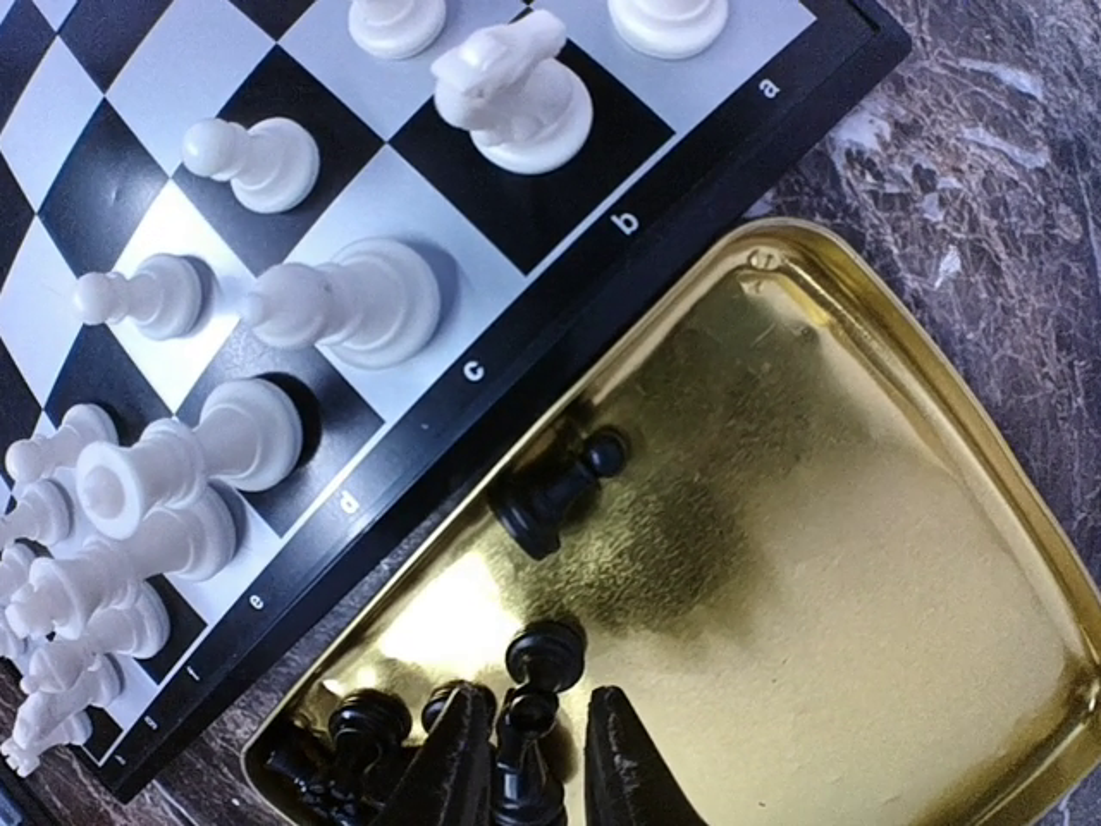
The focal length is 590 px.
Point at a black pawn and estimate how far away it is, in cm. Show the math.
Pixel: (537, 499)
Edge pixels: (515, 537), (609, 430)
Size in pixels = sqrt((609 - 515)**2 + (537 - 430)**2) = 142 px
Real size ~ 2.4 cm
Distance from the camera = focal length * real size / size in pixels = 590 * 2.4 / 142 = 10.0 cm
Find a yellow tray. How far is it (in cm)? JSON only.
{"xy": [838, 606], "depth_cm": 10.3}
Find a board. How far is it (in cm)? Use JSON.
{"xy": [547, 262], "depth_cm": 8.5}
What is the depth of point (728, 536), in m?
0.103
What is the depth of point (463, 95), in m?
0.054
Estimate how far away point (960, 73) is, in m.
0.083
